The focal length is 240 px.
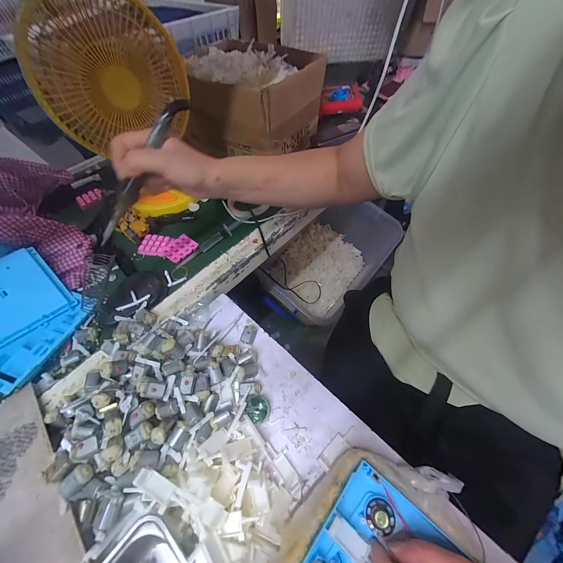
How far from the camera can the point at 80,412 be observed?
0.883 ft

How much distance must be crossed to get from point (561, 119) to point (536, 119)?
0.012m

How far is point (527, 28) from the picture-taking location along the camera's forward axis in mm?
139

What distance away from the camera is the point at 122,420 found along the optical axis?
270mm

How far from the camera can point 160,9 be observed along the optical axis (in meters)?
1.222

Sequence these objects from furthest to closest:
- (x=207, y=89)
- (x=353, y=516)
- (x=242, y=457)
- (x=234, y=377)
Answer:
(x=207, y=89) → (x=234, y=377) → (x=242, y=457) → (x=353, y=516)

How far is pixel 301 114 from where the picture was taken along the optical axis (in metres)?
0.563

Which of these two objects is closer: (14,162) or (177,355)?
(177,355)

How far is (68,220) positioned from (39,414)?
0.477m

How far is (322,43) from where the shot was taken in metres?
0.975

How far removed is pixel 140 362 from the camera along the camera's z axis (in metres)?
0.316

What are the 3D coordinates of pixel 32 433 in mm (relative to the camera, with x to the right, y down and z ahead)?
(-305, 187, 291)

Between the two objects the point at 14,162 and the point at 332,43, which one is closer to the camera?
the point at 14,162

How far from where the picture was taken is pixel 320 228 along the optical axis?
1.085m

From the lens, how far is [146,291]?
40.8 centimetres

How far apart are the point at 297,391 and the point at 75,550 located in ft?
0.862

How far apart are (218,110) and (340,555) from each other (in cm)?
70.4

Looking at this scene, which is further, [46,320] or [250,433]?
[46,320]

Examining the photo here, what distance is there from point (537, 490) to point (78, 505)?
0.569 metres

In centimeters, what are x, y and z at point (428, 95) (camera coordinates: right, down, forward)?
(12.4, -15.8, 20.1)

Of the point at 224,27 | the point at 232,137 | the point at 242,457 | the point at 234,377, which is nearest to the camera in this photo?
the point at 242,457

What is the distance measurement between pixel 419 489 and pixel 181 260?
1.555 feet

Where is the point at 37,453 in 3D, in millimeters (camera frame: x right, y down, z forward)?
(-286, 202, 278)
